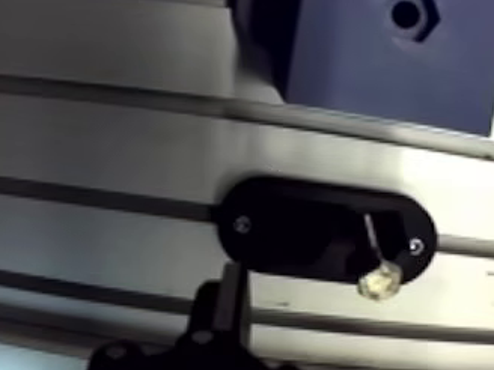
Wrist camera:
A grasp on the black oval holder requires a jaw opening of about 45 millimetres.
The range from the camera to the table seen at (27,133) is 254 millimetres.
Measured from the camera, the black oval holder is 264 millimetres away.
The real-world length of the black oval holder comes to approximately 105 millimetres.
